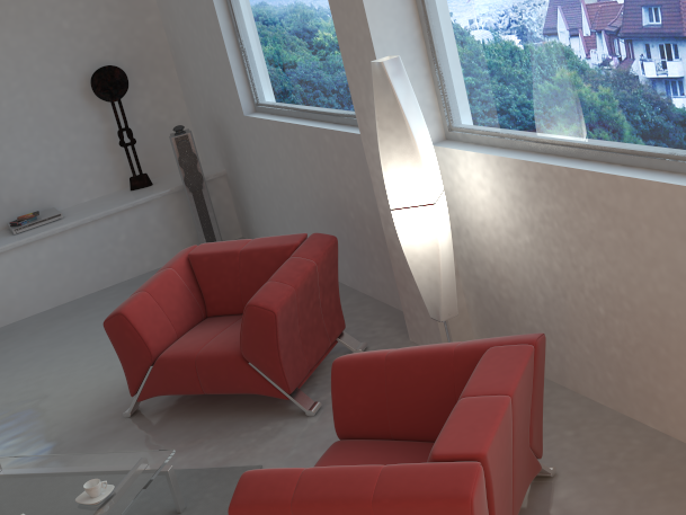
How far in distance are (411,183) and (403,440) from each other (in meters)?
1.29

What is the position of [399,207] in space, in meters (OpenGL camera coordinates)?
(0.28, 0.25, -4.94)

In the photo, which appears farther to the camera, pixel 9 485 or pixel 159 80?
pixel 159 80

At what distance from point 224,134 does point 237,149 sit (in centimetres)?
24

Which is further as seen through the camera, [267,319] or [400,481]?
[267,319]

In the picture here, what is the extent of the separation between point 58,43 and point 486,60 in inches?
194

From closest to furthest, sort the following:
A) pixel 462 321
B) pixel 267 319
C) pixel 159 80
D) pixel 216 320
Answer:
1. pixel 267 319
2. pixel 462 321
3. pixel 216 320
4. pixel 159 80

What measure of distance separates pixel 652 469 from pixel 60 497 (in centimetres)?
261

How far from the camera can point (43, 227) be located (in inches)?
328

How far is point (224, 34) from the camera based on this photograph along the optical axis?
25.1 feet

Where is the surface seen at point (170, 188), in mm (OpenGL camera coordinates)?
(-1493, 594, -8578)

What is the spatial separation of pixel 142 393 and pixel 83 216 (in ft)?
9.65

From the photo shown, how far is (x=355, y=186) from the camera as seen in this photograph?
21.2 ft

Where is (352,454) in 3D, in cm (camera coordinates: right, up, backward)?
(3, -80, -415)

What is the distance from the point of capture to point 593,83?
425cm

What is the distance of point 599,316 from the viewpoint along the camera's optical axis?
4606 millimetres

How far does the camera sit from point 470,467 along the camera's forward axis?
3235mm

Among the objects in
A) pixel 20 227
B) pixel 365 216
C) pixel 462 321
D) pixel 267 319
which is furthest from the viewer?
pixel 20 227

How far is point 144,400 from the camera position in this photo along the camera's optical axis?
6.13 meters

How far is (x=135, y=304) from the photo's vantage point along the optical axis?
18.9 feet

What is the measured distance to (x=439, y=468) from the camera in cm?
328

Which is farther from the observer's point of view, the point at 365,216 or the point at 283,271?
the point at 365,216

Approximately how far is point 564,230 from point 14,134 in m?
5.58
